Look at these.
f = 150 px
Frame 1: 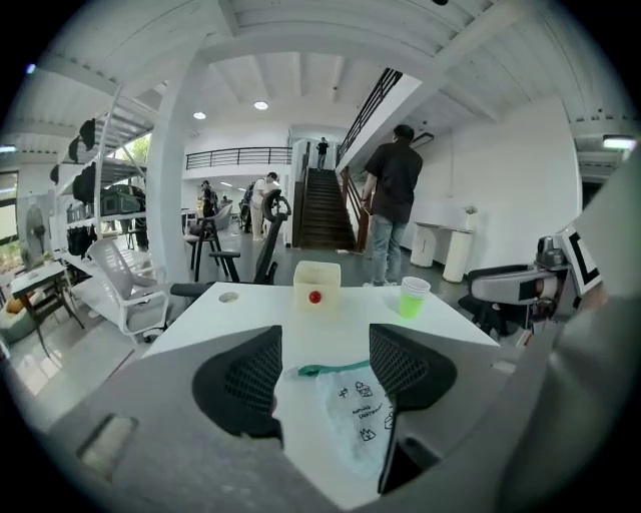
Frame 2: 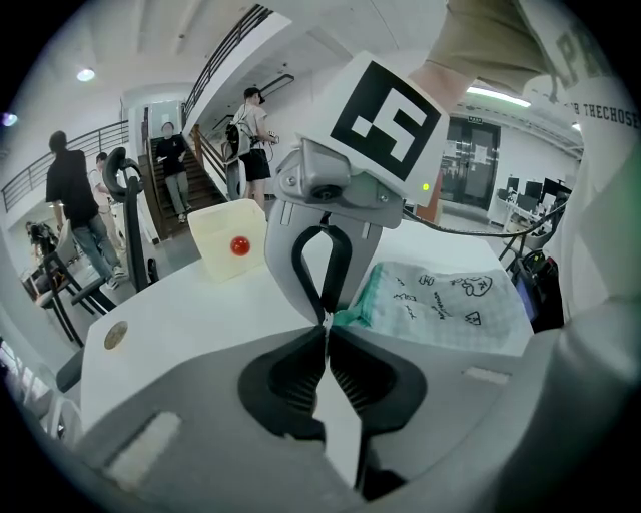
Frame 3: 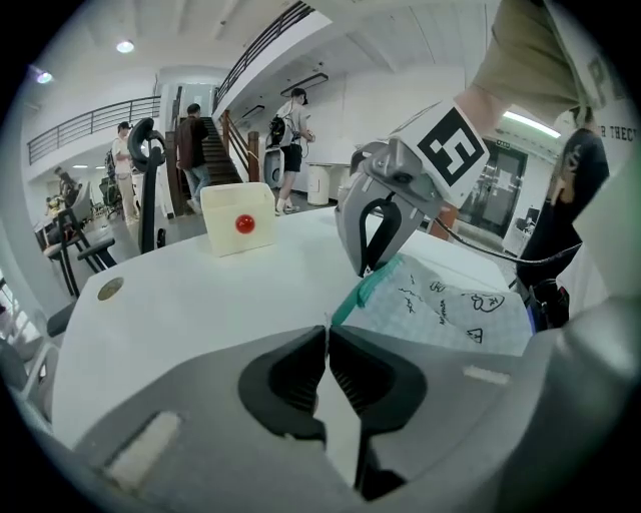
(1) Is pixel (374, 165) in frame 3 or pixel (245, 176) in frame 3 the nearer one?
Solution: pixel (374, 165) in frame 3
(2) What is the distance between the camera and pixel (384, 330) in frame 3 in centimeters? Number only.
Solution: 13.3
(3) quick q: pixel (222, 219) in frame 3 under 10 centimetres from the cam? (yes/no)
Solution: no
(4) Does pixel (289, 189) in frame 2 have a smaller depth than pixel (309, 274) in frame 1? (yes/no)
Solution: yes
